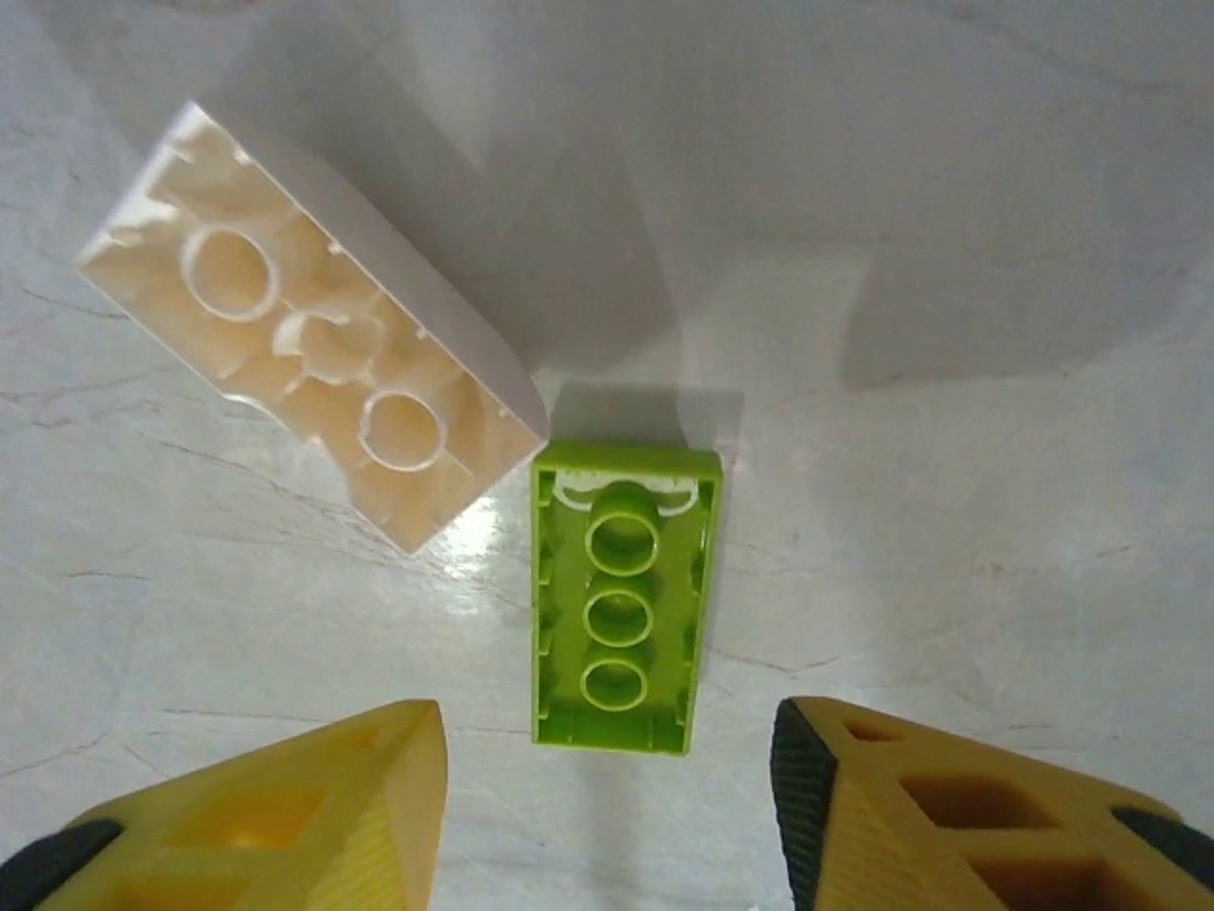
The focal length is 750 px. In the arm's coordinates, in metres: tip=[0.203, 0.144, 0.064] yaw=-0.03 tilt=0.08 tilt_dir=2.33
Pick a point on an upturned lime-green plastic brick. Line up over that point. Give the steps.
Upturned lime-green plastic brick: at (619, 598)
Going straight down, the gripper lands at: (620, 563)
Error right in the image ≈ 0.000 m
Error up in the image ≈ -0.010 m
Image right, in the arm's axes = (cos(yaw), sin(yaw)) = (cos(-0.03), sin(-0.03)) = (1.000, -0.030)
Image up, in the arm's axes = (-sin(yaw), cos(yaw)) = (0.030, 1.000)
Move = error right × image right + error up × image up = 0.000 × (1.000, -0.030) + (-0.010) × (0.030, 1.000) = (0.000, -0.010) m
Goal = tip + move = (0.203, 0.144) + (0.000, -0.010) = (0.203, 0.134) m
Length of the move = √(0.000² + (-0.010)²) = 0.010 m
Lined up to begin with (within 0.02 m)? 0.010 < 0.02, so yes
